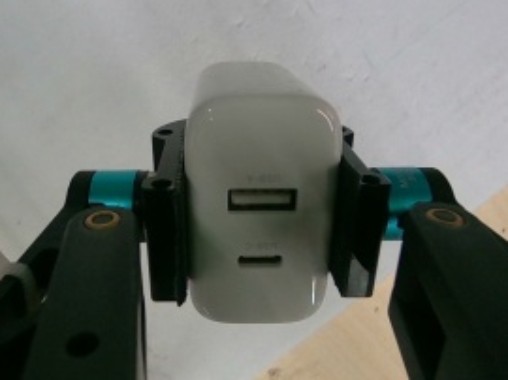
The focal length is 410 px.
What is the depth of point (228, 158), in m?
0.085
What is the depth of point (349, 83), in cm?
25.3
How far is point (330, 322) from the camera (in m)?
0.276
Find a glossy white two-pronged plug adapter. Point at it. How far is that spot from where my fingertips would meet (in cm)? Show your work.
Where the fingertips would meet: pixel (240, 177), depth ≈ 11.2 cm
Glossy white two-pronged plug adapter: pixel (262, 140), depth ≈ 8.4 cm
Ahead = object depth - fingertip depth = 8.4 - 11.2 = -2.8 cm
Right of the fingertips ≈ 0.2 cm
Down from the fingertips ≈ -0.9 cm
Total distance = sqrt(ahead^2 + right^2 + down^2) = sqrt((-2.8)^2 + 0.2^2 + (-0.9)^2) = 2.9 cm
